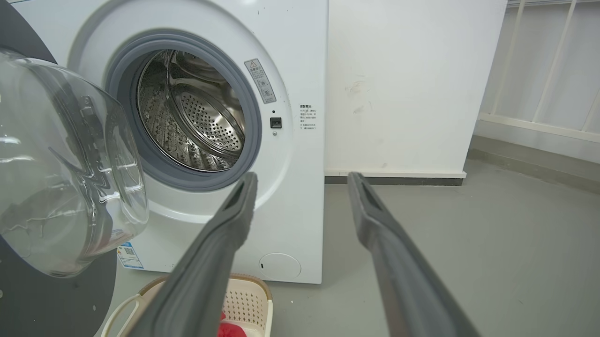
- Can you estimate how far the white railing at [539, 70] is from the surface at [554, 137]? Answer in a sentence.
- As the crow flies, the surface at [554, 137] to the white railing at [539, 70] is 395 millimeters.
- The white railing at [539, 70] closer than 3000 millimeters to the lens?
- yes
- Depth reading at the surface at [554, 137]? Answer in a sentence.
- Relative to the camera, the surface at [554, 137] sits at a depth of 1250 millimeters.
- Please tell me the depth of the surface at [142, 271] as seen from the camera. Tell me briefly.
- The surface at [142, 271] sits 734 millimeters from the camera.
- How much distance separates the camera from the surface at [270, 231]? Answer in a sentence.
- In camera coordinates, the surface at [270, 231] has a depth of 572 millimeters.
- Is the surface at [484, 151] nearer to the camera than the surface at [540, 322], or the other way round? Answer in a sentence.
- Weighing the surface at [540, 322] against the surface at [484, 151] for camera distance, the nearer is the surface at [540, 322].
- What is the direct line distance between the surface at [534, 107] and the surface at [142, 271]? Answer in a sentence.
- distance from the surface at [534, 107] to the surface at [142, 271] is roughly 2062 millimeters
